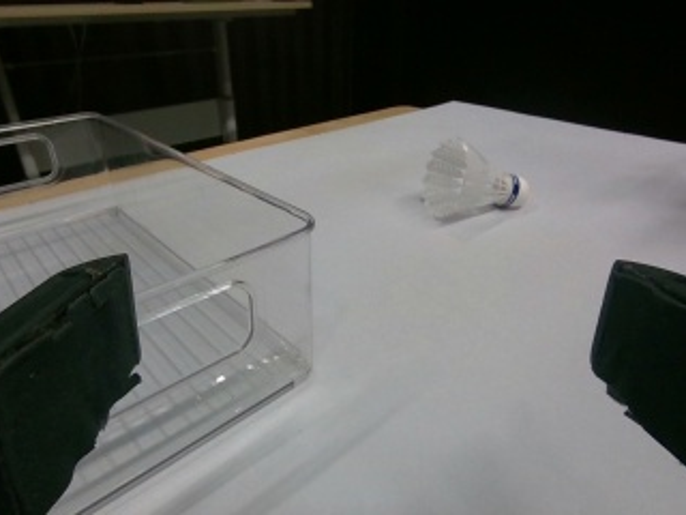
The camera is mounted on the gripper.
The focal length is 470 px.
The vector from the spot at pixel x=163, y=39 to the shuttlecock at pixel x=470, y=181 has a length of 1771 millimeters.
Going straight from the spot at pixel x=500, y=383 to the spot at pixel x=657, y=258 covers 182 millimeters.
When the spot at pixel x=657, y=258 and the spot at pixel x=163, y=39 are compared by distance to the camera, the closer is the spot at pixel x=657, y=258.
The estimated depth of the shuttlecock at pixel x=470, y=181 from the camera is 352 millimeters.
